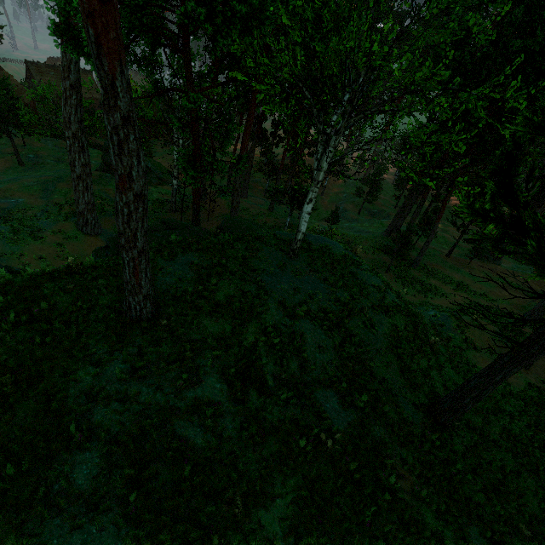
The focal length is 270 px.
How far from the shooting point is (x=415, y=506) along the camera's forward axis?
8031mm

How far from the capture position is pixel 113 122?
5.77 meters

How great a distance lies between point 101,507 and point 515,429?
17.5m

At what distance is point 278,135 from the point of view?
35.3 meters

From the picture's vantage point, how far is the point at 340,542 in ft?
21.2

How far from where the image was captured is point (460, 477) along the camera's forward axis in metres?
10.0

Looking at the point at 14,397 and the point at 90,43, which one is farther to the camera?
the point at 14,397

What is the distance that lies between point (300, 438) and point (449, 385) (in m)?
11.6

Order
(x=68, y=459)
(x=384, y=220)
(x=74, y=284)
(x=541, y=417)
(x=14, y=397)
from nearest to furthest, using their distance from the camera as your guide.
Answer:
(x=68, y=459)
(x=14, y=397)
(x=74, y=284)
(x=541, y=417)
(x=384, y=220)

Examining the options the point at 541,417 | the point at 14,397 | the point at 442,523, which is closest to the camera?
the point at 14,397

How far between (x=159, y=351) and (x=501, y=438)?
15737mm

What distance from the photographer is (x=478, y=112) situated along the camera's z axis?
7.90 m

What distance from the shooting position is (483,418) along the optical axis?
536 inches

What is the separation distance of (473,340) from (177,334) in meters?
21.4

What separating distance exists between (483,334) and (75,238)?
114 feet

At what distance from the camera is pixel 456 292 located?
30.5 metres

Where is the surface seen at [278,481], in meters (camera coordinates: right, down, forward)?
(0.16, 5.36, 6.99)

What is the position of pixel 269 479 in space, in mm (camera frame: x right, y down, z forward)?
(-76, 5267, 6922)

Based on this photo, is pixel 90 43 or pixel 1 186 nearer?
pixel 90 43

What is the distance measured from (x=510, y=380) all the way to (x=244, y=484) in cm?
1952

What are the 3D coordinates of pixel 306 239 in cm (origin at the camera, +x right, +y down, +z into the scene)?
(220, -209, 1738)

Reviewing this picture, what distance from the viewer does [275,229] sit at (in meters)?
35.1

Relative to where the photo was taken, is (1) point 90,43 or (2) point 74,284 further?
(2) point 74,284
